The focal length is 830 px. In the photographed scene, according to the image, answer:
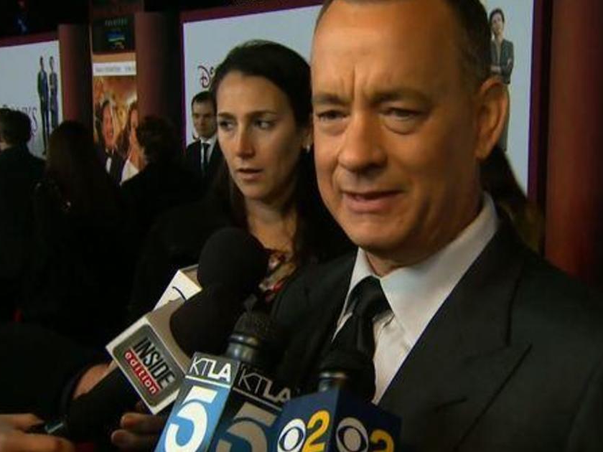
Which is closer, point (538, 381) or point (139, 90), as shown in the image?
point (538, 381)

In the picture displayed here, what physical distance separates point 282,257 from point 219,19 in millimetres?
850

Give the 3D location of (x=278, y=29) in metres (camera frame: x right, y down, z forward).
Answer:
(-0.06, -0.50, 2.10)

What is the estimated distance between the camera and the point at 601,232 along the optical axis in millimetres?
1631

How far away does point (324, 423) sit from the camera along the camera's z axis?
0.69 meters

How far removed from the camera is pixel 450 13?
90cm

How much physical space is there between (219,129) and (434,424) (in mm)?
1087

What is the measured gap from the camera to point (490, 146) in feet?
3.17

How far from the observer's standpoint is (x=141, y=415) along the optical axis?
1047 millimetres

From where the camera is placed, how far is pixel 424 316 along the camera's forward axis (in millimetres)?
946

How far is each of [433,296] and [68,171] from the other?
1890 mm

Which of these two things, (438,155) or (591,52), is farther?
(591,52)

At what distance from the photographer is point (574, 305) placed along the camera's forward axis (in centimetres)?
86

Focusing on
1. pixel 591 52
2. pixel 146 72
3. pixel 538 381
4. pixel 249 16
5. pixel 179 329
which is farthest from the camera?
pixel 146 72

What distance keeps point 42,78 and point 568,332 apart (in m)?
2.77

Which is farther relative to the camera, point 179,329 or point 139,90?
point 139,90

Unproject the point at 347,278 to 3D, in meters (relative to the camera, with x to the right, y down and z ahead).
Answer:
(0.06, 0.07, 1.15)

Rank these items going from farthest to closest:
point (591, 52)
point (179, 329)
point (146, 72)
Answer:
point (146, 72) > point (591, 52) > point (179, 329)

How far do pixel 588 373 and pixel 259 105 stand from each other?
107cm

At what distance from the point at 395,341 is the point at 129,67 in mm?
1991

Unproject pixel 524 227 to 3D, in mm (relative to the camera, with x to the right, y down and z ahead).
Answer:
(308, 2, 1128)

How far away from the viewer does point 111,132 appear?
2.90m

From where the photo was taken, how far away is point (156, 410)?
3.40 feet
